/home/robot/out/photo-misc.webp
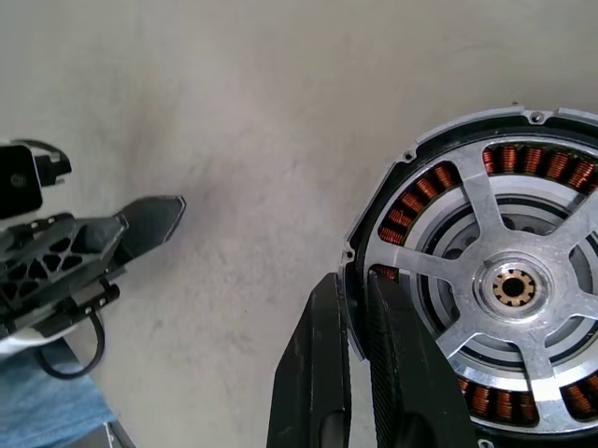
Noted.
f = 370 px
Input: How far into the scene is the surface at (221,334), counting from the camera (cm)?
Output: Approx. 19.1 cm
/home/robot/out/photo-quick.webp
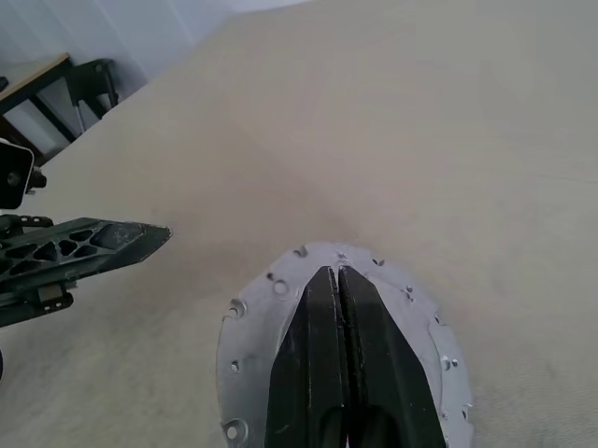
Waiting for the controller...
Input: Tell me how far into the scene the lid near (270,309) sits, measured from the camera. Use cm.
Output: Approx. 10.2 cm
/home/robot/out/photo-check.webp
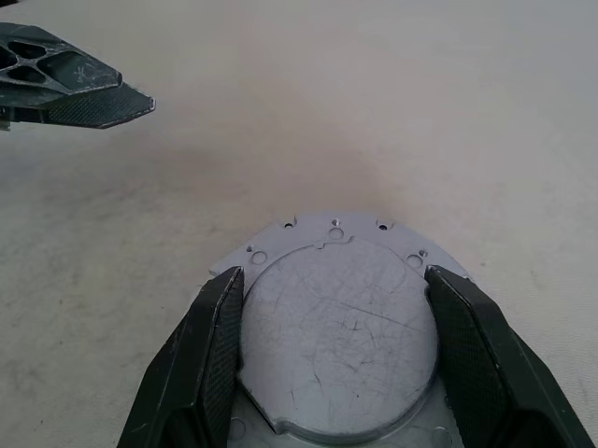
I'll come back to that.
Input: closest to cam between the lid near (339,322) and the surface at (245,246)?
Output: The lid near (339,322)
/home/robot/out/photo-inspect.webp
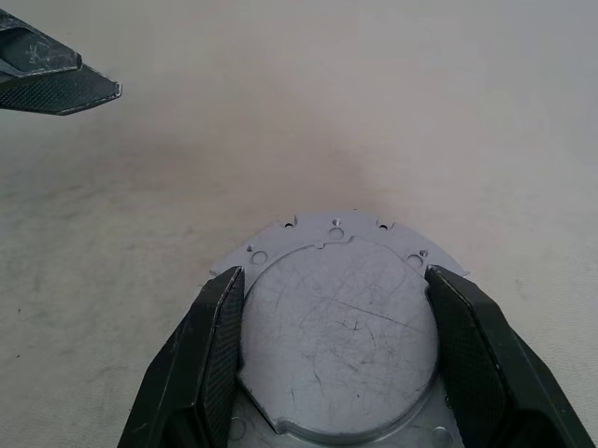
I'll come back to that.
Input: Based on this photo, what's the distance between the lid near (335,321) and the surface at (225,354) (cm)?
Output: Approx. 3.0 cm
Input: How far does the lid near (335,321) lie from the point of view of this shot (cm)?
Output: Approx. 9.4 cm
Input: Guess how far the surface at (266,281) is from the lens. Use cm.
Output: Approx. 10.3 cm
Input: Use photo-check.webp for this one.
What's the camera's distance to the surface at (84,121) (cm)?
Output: Approx. 15.1 cm
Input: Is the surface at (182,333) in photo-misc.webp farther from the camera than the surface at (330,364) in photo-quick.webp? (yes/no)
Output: Yes
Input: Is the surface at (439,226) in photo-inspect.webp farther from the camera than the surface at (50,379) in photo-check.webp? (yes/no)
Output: Yes
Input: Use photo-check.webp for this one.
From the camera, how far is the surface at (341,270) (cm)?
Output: Approx. 10.4 cm
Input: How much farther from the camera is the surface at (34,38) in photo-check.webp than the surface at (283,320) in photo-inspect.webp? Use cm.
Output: 2.3 cm
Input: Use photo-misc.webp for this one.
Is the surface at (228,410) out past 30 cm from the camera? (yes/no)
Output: No
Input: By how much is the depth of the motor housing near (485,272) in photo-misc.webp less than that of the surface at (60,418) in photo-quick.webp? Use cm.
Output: 12.6 cm
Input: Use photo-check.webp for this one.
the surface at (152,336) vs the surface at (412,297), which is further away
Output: The surface at (152,336)
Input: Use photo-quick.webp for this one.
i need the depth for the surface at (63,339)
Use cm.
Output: Approx. 26.9 cm
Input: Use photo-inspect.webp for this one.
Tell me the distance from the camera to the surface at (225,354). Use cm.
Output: Approx. 7.9 cm
